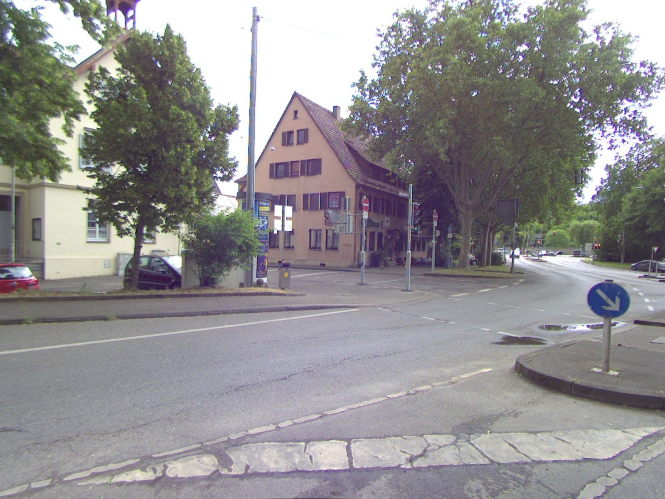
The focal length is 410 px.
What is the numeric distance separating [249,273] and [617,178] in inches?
3224

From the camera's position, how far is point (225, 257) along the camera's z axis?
12.2m

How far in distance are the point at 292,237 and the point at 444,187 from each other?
1347 cm

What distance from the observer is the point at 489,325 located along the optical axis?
8.64 meters

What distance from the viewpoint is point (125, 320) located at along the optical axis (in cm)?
763

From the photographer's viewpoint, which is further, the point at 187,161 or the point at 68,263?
the point at 68,263

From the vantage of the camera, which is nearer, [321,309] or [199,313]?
[199,313]

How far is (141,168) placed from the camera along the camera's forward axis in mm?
11454

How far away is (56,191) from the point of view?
1995 cm

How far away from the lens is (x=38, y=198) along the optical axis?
65.0ft

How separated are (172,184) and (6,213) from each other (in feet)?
56.5

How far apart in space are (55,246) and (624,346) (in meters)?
23.0

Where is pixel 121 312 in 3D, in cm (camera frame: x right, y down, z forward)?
(-426, 123, 804)

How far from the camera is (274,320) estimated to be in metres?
8.28

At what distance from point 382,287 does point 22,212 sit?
757 inches

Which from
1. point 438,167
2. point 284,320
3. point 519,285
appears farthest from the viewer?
point 438,167

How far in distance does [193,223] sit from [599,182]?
293 ft

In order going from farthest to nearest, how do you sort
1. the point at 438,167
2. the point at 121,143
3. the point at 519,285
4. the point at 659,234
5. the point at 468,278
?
the point at 659,234
the point at 438,167
the point at 468,278
the point at 519,285
the point at 121,143

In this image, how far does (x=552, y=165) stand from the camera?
33621 millimetres

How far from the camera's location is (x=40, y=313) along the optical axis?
7341 millimetres

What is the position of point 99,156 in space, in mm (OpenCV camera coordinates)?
(-6179, -2353, 10540)

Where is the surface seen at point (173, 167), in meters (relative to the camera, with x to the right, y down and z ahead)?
(-3.77, -1.86, 9.54)

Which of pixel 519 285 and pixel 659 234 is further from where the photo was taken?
pixel 659 234
